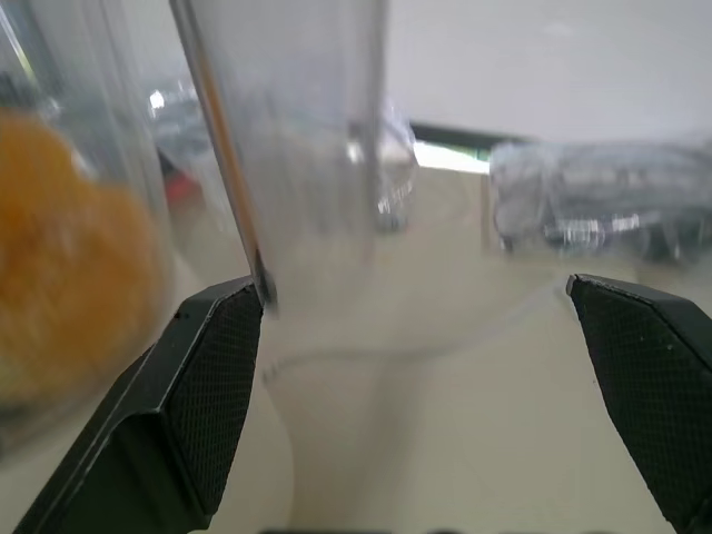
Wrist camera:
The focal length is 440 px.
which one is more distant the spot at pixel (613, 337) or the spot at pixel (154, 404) The spot at pixel (613, 337)
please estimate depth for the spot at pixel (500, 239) 0.372 m
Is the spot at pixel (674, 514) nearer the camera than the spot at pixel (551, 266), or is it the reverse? The spot at pixel (674, 514)
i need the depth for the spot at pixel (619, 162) 0.386 m
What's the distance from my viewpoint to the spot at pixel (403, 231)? 0.382 m
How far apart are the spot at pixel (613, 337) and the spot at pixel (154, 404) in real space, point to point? 0.083 m
